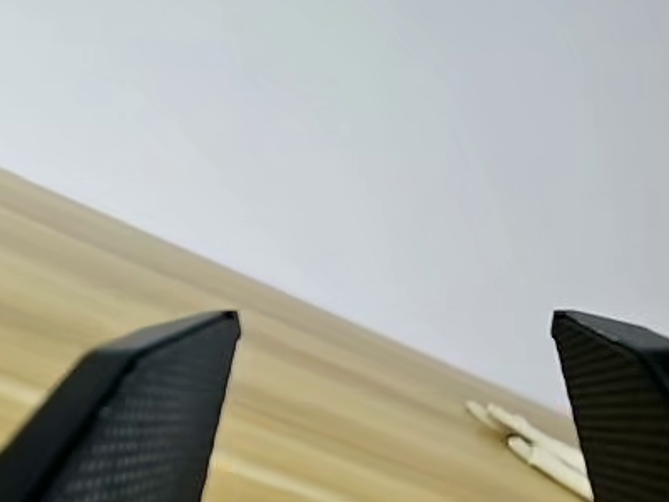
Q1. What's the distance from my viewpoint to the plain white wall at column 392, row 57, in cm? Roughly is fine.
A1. 60 centimeters

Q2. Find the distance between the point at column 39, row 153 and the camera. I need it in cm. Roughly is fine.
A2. 56 centimeters

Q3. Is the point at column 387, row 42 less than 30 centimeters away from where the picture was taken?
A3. No

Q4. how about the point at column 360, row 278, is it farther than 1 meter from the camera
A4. No

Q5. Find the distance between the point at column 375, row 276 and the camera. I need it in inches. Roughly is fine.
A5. 25 inches

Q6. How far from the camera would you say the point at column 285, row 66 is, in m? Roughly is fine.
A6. 0.58 meters

